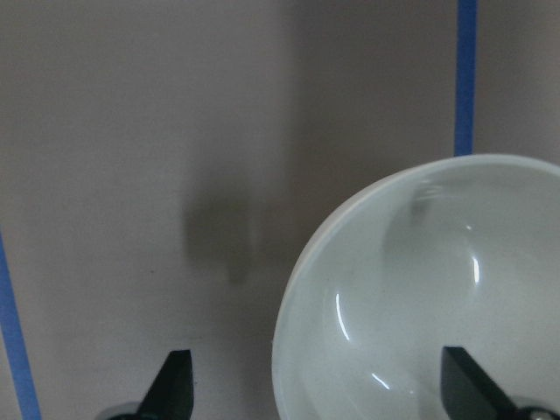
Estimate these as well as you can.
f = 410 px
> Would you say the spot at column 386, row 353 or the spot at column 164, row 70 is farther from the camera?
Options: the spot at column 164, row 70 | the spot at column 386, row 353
the spot at column 386, row 353
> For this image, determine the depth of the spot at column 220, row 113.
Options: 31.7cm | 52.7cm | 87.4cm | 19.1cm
19.1cm
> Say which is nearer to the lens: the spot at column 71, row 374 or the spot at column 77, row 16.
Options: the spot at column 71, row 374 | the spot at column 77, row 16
the spot at column 77, row 16
